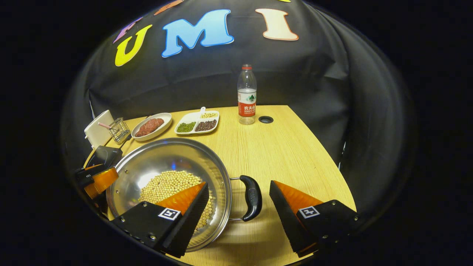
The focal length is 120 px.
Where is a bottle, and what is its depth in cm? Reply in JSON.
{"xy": [247, 79], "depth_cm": 32.4}
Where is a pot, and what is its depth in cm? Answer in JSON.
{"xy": [173, 153], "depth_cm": 24.1}
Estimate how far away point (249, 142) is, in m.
0.326
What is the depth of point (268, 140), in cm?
32.8
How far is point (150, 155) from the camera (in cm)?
22.9
